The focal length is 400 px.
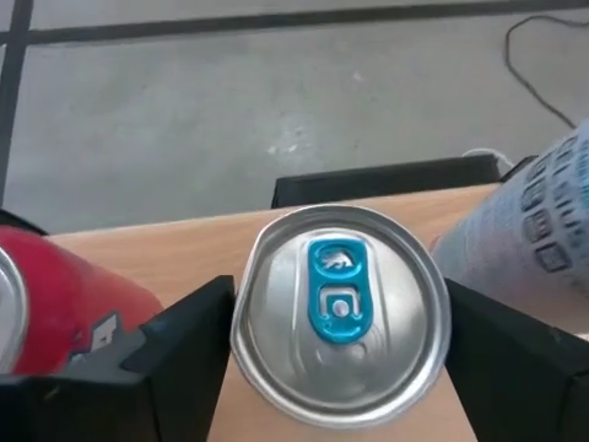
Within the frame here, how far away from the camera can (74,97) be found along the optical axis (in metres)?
1.434

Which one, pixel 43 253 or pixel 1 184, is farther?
pixel 1 184

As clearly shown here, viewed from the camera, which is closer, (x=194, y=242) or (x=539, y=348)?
(x=539, y=348)

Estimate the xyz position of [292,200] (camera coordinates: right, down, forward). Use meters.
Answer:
(-0.004, -0.042, 0.839)

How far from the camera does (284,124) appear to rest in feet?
4.655

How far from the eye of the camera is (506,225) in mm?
120

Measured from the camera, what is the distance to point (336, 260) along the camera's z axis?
9.7 cm

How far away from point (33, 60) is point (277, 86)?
92.6 centimetres

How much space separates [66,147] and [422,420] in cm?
148.0

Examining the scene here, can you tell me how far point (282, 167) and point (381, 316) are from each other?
50.58 inches

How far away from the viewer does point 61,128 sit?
1.390 meters

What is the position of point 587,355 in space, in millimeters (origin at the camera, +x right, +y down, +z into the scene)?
(48, 22, 64)

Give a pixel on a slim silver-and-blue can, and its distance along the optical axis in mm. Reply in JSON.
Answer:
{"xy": [339, 312], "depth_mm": 92}

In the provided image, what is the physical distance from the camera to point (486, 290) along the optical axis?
136 mm

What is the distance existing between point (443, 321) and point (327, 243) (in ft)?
0.106

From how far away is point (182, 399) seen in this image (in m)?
0.070

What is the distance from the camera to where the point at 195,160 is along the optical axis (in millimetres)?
1360

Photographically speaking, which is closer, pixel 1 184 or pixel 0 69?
pixel 1 184
